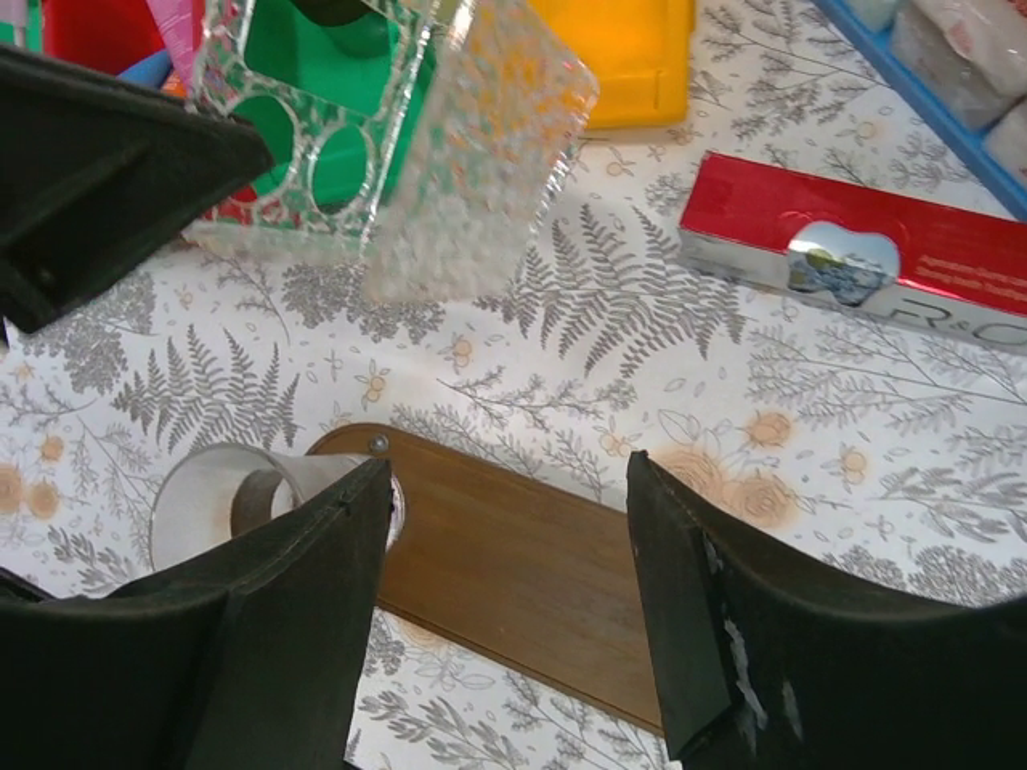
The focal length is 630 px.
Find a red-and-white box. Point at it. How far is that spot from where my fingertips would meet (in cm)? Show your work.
Where the fingertips would meet: pixel (508, 473), depth ≈ 14.9 cm
Red-and-white box: pixel (825, 241), depth ≈ 29.5 cm
Ahead = object depth - fingertip depth = 29.5 - 14.9 = 14.6 cm
Right of the fingertips ≈ 14.8 cm
Down from the fingertips ≈ -9.0 cm
Straight-line distance = √(ahead² + right² + down²) = √(14.6² + 14.8² + (-9.0)²) = 22.7 cm
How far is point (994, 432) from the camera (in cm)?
31.2
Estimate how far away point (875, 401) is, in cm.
32.6
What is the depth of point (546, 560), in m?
0.343
